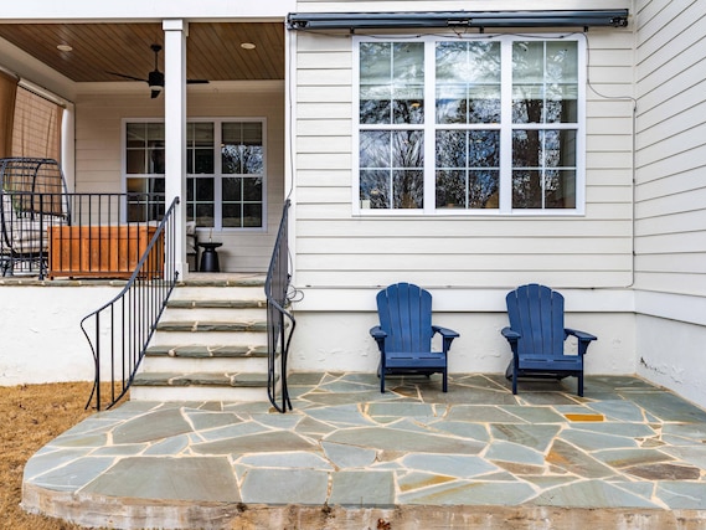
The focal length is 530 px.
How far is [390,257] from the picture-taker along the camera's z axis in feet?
16.6

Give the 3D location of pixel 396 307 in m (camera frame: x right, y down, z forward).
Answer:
(0.38, 0.37, 4.72)

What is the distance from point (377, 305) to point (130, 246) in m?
2.50

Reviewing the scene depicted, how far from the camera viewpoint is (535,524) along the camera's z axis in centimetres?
233

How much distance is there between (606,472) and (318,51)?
4.25 metres

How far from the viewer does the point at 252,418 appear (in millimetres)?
3598

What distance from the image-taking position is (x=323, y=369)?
5.07m

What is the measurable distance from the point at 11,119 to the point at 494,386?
22.7ft

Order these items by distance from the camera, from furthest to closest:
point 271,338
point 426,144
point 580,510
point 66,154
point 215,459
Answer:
point 66,154
point 426,144
point 271,338
point 215,459
point 580,510

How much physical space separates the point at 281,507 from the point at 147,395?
2120 millimetres

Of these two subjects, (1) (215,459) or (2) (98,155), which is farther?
(2) (98,155)

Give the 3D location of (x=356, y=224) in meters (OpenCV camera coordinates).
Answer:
(0.04, -0.39, 5.09)

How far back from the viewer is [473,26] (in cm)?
498

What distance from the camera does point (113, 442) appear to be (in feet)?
10.2

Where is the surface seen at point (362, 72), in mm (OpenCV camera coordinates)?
(95, -1846, 5129)

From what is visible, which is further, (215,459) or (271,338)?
(271,338)

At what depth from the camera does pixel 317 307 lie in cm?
507

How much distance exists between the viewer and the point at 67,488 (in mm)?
2493

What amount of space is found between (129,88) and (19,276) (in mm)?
3849

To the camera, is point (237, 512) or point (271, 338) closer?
point (237, 512)

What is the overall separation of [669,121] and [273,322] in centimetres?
361

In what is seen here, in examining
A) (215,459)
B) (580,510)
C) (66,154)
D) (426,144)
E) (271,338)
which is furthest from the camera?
(66,154)

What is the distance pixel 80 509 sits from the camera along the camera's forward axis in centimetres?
244
